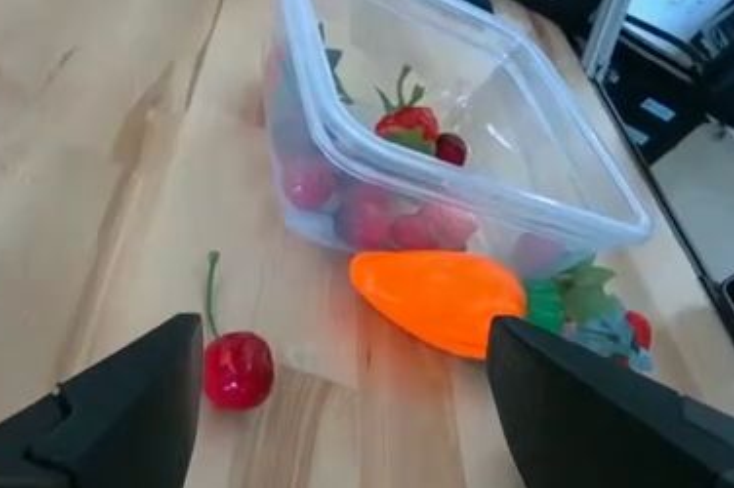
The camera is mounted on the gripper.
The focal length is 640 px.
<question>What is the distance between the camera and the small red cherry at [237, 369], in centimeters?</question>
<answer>17</answer>
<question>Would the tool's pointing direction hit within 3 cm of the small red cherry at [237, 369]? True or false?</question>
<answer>false</answer>
